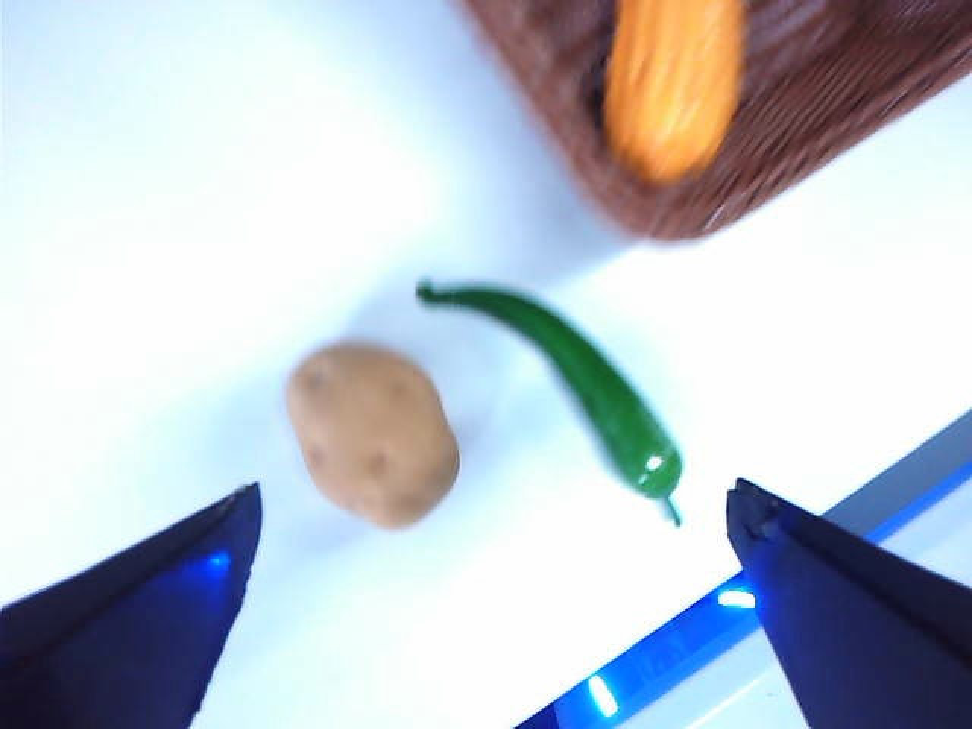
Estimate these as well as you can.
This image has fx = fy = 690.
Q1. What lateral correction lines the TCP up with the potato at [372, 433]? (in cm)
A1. Estimate: 5 cm left.

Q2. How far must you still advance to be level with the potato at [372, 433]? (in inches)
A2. Roughly 6 in.

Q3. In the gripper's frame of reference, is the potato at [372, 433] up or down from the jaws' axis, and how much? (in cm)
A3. You'd move 6 cm down.

